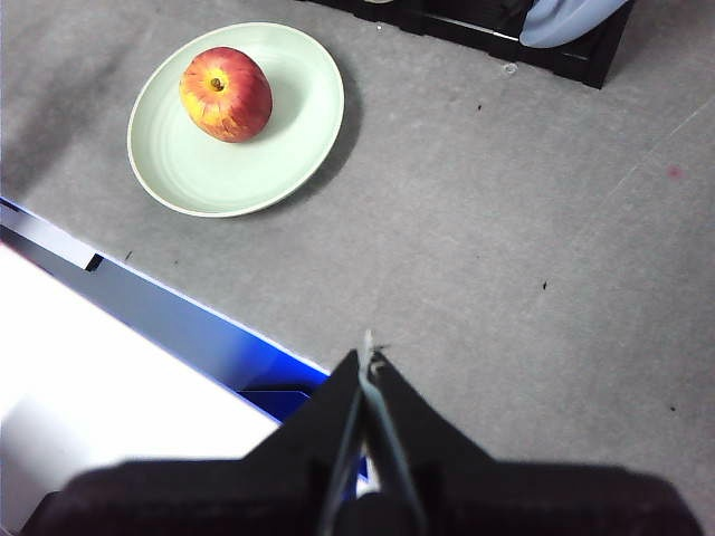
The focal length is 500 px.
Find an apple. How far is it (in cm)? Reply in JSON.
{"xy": [226, 94], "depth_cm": 40.3}
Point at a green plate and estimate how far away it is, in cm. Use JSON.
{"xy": [280, 124], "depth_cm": 45.9}
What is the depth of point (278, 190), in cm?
42.9
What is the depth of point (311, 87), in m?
0.463
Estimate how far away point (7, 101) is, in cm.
53.1
